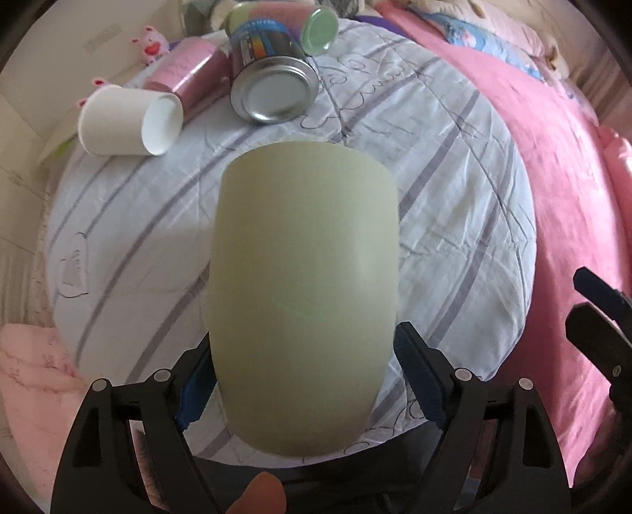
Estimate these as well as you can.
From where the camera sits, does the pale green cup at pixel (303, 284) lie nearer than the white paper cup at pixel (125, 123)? Yep
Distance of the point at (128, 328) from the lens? 12.5 cm
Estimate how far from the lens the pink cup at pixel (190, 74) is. 14.6 cm
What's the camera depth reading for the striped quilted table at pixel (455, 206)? 13.9 cm
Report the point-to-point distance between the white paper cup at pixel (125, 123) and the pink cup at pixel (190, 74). 7.1 cm
